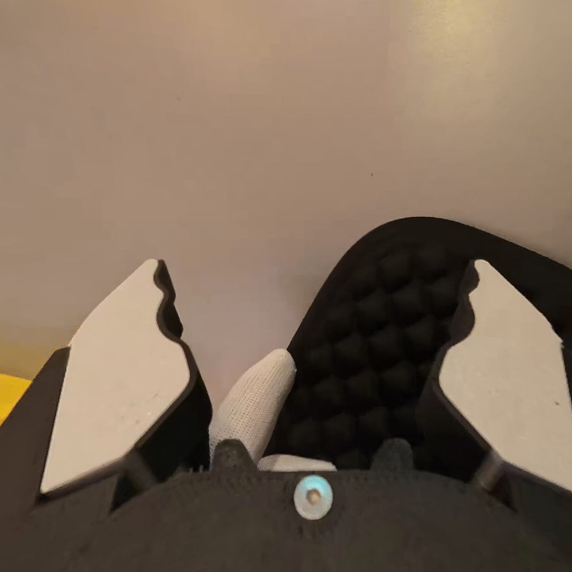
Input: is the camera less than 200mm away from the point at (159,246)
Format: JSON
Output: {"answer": false}
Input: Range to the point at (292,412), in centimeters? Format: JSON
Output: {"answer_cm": 17.0}
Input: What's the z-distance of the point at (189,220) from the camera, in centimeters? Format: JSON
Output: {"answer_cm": 24.6}
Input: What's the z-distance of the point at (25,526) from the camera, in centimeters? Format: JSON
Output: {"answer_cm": 5.4}
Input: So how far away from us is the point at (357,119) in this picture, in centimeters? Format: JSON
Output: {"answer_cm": 20.3}
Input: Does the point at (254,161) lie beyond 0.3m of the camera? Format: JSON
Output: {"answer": false}
